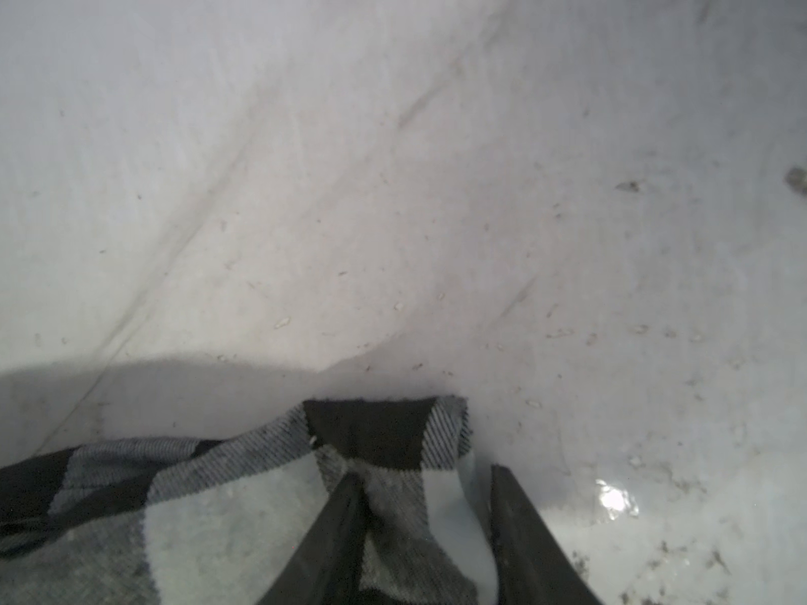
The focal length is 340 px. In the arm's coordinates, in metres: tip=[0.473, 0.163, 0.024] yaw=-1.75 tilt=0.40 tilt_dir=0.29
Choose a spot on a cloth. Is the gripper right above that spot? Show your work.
Cloth: at (158, 520)
Where the gripper would land: (420, 488)
Gap right in the image ≈ -0.069 m
Gap up in the image ≈ -0.006 m
Image right, in the arm's axes = (cos(yaw), sin(yaw)) = (cos(-1.75), sin(-1.75)) = (-0.178, -0.984)
Image up, in the arm's axes = (-sin(yaw), cos(yaw)) = (0.984, -0.178)
Move = gap right * image right + gap up * image up = -0.069 * (-0.178, -0.984) + (-0.006) * (0.984, -0.178) = (0.006, 0.069) m
New position = tip + move = (0.473, 0.163) + (0.006, 0.069) = (0.479, 0.232) m
Length of the move = sqrt(0.006^2 + 0.069^2) = 0.069 m
Lined up (within 0.02 m)? 0.069 >= 0.02, so no
